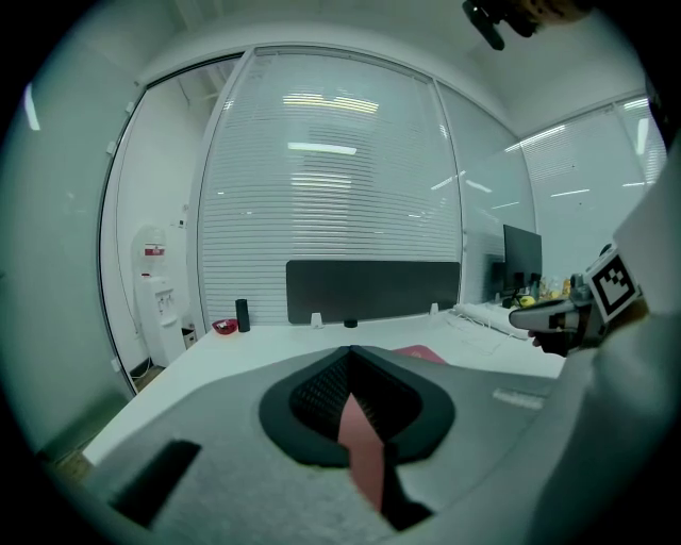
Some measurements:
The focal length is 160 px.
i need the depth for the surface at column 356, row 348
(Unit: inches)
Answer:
~4.1 in
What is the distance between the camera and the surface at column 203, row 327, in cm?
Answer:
~52.0 cm
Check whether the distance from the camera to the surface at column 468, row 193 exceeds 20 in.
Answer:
yes
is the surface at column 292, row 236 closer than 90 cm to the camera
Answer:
yes
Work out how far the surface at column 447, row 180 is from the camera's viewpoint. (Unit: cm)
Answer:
~69.3 cm
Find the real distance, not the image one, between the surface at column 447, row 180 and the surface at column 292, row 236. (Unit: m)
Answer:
~0.815 m
